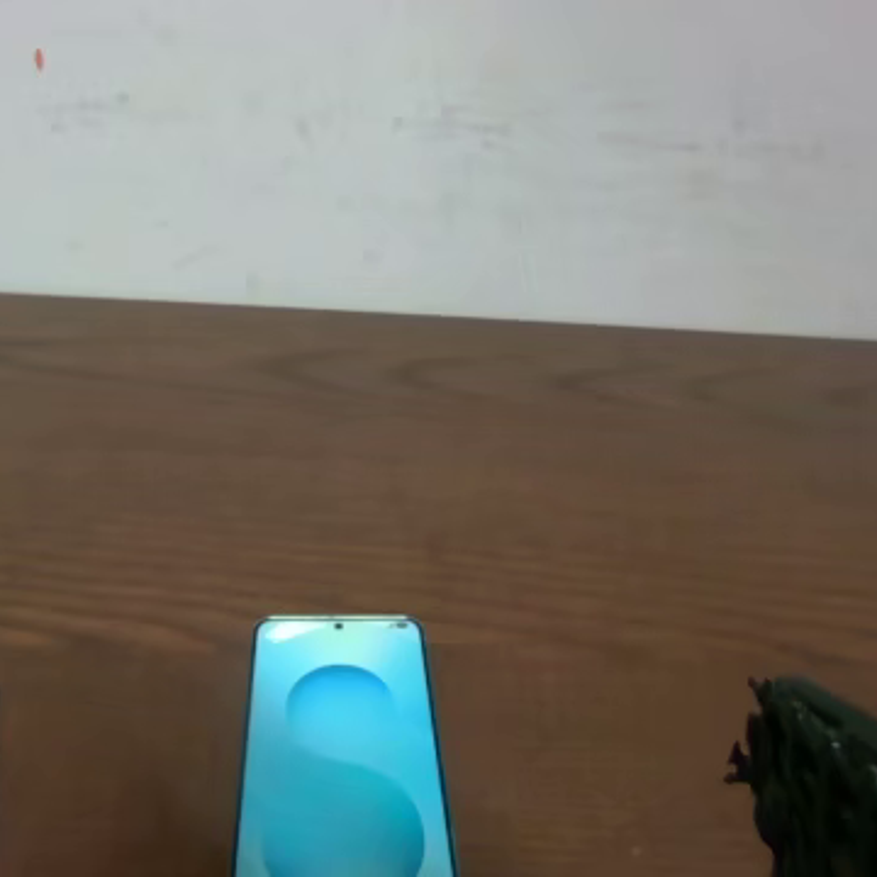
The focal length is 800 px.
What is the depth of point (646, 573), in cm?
37.9
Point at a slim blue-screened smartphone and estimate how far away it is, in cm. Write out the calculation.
Location: (344, 805)
Opposite edges: (247, 746), (437, 746)
Span in pixels = 437 - 247 = 190 px
Real span ≈ 6.7 cm
Distance = focal length · real span / span in pixels = 800 · 6.7 / 190 = 28.2 cm
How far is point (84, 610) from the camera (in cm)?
33.3
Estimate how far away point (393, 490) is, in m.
0.420
